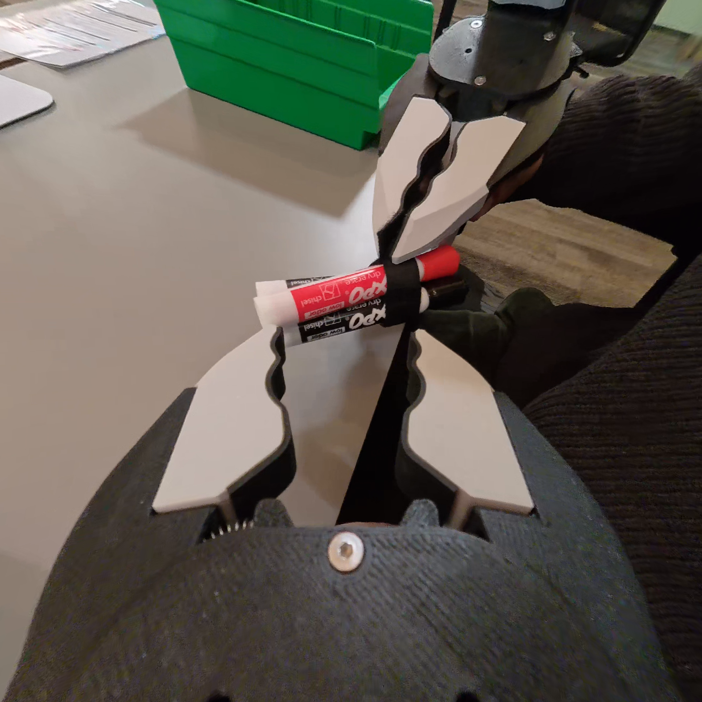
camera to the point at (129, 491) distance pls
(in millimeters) 63 millimeters
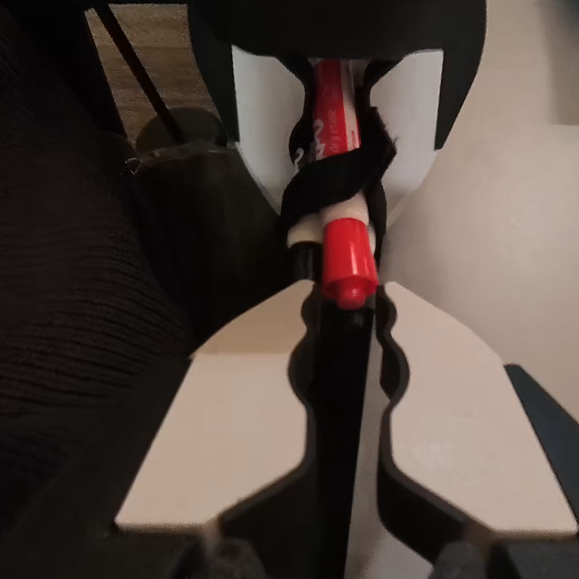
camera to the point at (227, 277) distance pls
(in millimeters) 302 millimeters
